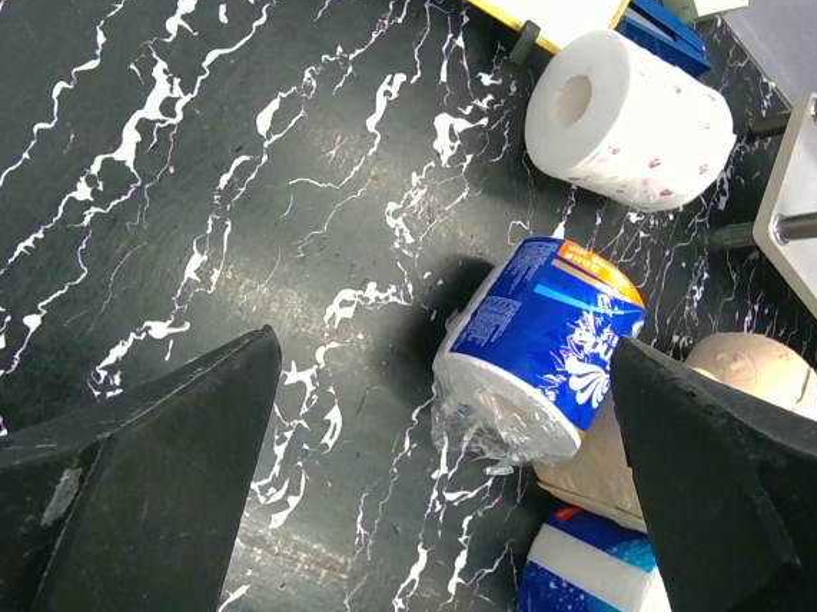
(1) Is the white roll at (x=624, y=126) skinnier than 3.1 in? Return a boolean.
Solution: false
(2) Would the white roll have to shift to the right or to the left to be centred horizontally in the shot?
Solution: left
